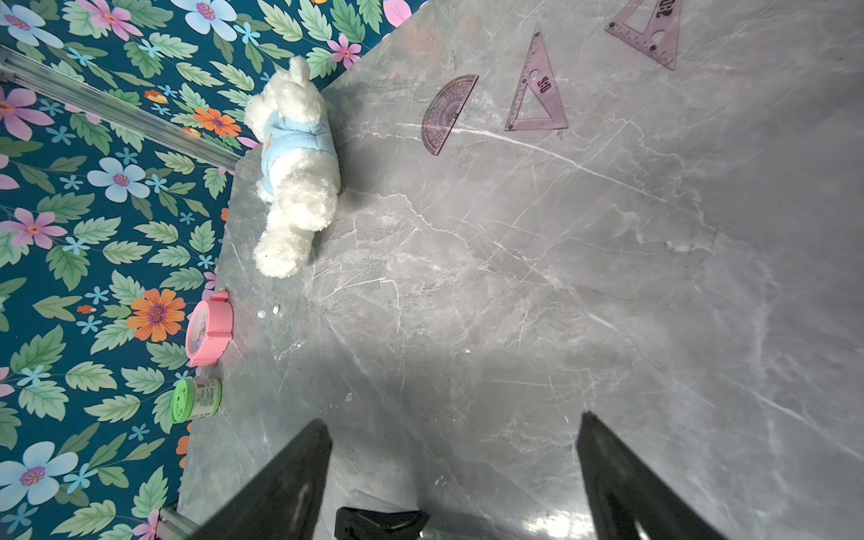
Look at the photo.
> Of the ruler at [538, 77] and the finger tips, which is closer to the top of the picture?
the ruler at [538, 77]
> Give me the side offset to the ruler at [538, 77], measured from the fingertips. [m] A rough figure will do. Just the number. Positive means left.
-0.09
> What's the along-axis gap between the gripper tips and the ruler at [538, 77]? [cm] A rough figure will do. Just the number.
30
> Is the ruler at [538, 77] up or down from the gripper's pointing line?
up
